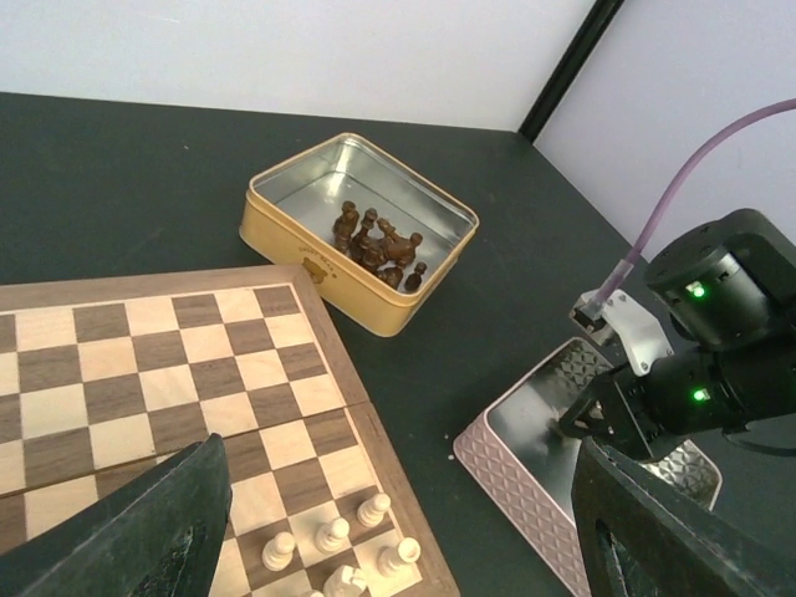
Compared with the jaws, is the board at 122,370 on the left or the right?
Left.
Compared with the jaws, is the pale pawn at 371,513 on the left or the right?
Left.
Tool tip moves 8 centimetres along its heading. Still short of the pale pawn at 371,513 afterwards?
yes
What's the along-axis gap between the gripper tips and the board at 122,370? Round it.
About 18 centimetres along the axis.
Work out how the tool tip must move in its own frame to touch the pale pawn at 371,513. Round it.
You'd move 2 centimetres to the left, 17 centimetres down and 14 centimetres forward.
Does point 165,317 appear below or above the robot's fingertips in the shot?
Point 165,317 appears above the robot's fingertips in the shot.
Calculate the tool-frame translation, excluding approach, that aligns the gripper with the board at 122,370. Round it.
The sideways and vertical offset from the gripper's axis to the board at 122,370 is 18 centimetres to the left and 10 centimetres down.
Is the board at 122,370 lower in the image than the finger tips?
No.
